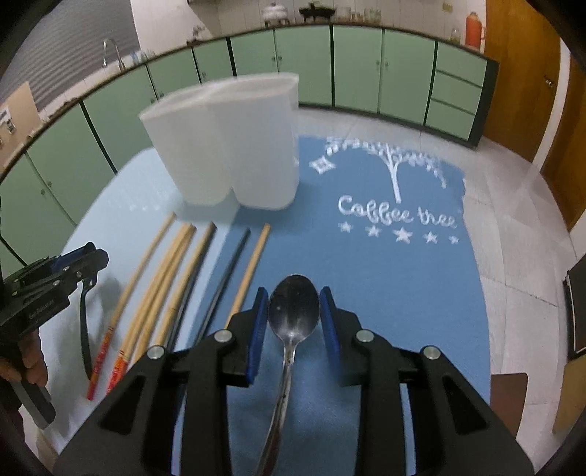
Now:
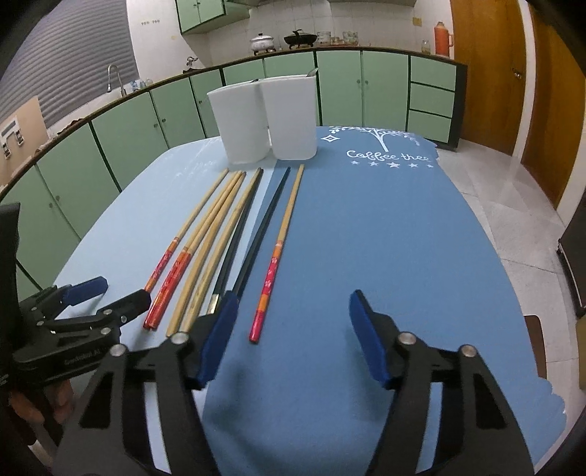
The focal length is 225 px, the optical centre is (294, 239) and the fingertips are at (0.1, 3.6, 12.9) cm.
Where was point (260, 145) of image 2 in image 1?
[217, 185]
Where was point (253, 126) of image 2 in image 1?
[204, 161]
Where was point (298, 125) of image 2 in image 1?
[267, 162]
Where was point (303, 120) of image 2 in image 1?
[274, 154]
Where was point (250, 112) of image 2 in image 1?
[199, 143]
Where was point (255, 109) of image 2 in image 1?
[206, 139]
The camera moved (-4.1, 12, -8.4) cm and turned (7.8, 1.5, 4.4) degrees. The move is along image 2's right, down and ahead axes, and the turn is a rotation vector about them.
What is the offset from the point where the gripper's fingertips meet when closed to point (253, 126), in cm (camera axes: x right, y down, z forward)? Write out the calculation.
Match in image 1: (204, 161)
Lens distortion: too large to triangulate
Depth by eye: about 29.0 cm
Right of the camera: about -5.9 cm
Down from the camera: about -16.2 cm
Offset = (right, down, depth) - fingertips = (-5.9, -16.2, 29.0) - (0.1, 3.6, 12.9) = (-6.0, -19.8, 16.1) cm
If I closed now, would that point be between the fingertips? no
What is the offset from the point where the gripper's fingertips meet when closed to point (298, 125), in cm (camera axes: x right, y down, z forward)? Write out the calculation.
Match in image 1: (267, 162)
Lens distortion: too large to triangulate
Depth by eye: about 28.1 cm
Right of the camera: about 0.6 cm
Down from the camera: about -15.6 cm
Offset = (right, down, depth) - fingertips = (0.6, -15.6, 28.1) - (0.1, 3.6, 12.9) = (0.5, -19.2, 15.2) cm
If I closed now, would that point be between the fingertips? no
